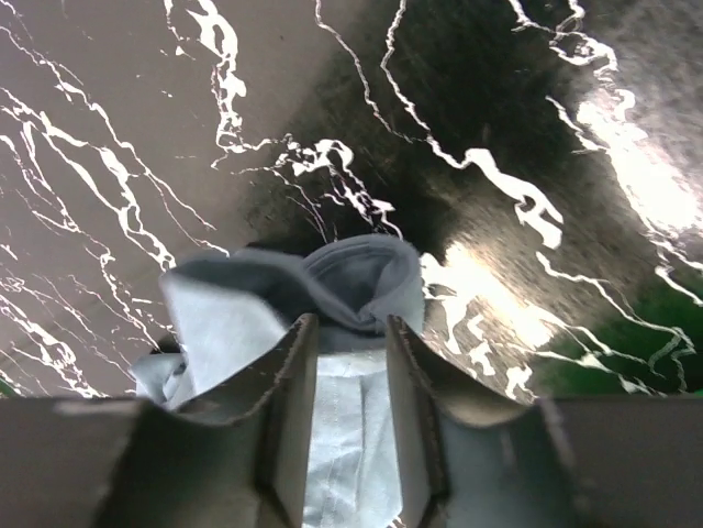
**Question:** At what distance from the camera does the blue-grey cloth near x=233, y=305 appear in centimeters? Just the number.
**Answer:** 19.2

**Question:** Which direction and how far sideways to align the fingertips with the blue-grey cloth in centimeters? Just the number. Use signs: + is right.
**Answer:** -5.3

